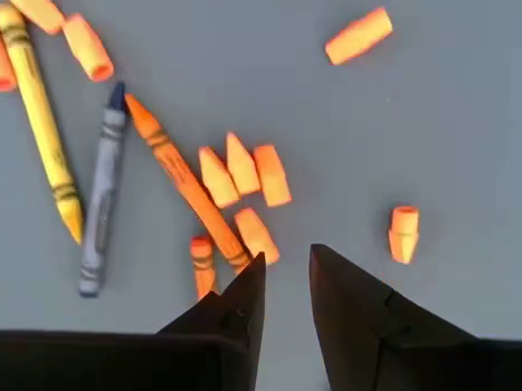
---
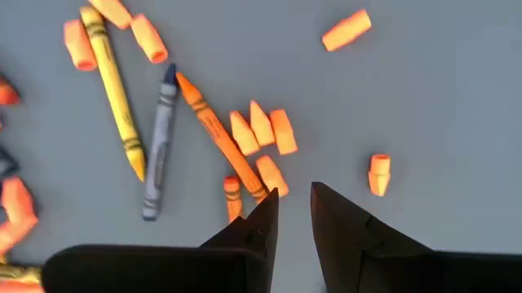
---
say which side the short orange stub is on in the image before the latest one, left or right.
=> right
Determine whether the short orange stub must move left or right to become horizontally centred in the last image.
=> left
